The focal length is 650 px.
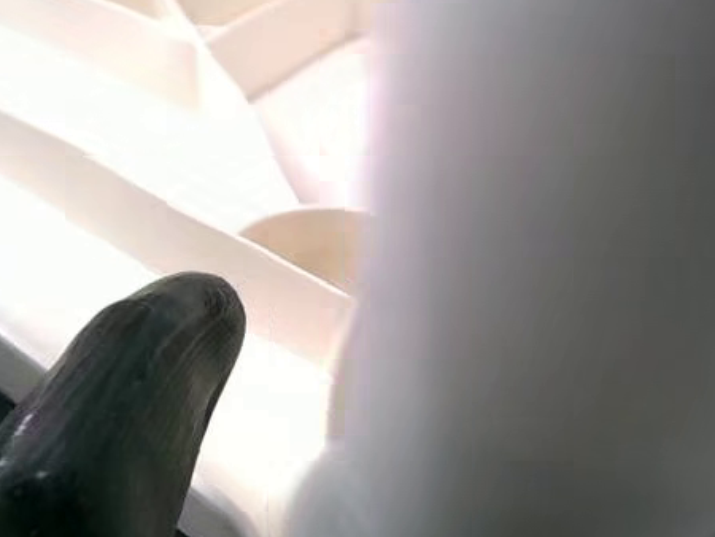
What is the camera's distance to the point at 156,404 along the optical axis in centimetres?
6.9

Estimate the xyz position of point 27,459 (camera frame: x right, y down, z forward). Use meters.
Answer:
(-0.029, 0.017, 0.059)

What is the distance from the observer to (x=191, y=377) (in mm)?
77

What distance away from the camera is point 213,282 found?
102 mm

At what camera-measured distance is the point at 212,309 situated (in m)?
0.086

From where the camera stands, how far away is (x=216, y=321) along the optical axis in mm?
86

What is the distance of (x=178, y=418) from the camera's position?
7.3cm

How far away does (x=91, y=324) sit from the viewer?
102 mm

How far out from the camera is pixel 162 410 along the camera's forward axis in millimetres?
70

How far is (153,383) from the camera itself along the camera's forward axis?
70 millimetres

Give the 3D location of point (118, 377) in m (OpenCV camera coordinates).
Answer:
(-0.024, 0.011, 0.067)

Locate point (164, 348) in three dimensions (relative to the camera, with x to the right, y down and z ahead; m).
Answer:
(-0.022, 0.009, 0.074)
